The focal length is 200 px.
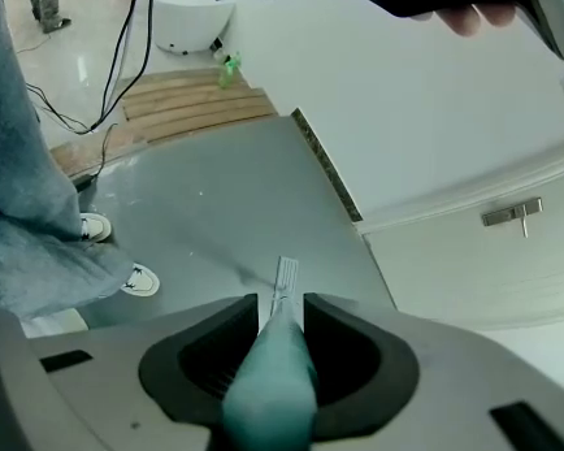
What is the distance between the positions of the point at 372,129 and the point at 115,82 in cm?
197.6

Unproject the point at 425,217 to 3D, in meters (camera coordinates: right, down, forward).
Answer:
(0.961, -0.025, 1.158)

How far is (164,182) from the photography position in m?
0.870

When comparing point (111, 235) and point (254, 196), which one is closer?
point (111, 235)

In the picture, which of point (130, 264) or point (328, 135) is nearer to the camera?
point (130, 264)

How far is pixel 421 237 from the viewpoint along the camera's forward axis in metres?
1.243

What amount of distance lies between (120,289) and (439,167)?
68.67 inches

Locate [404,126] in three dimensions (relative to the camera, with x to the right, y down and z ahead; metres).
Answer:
(0.742, -0.565, 0.967)

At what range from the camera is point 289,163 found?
52.07 inches

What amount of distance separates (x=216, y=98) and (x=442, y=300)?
2411 millimetres

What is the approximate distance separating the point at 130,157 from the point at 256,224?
0.757 metres

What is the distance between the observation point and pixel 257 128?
48.97 inches

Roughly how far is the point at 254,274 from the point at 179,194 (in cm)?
56.2

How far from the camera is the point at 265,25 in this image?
110.5 centimetres

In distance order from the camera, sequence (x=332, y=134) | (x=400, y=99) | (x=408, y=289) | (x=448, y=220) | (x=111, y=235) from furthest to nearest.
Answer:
(x=408, y=289) > (x=332, y=134) > (x=448, y=220) > (x=400, y=99) > (x=111, y=235)

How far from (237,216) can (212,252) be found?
235 millimetres

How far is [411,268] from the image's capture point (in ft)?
4.656

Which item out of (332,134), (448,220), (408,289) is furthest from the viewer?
(408,289)

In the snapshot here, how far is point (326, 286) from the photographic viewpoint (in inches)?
50.30

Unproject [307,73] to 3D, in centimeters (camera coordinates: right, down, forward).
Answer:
(19.4, -109.7, 116.3)

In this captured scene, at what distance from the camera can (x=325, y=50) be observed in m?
0.985

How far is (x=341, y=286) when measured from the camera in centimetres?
134.5

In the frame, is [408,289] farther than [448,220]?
Yes
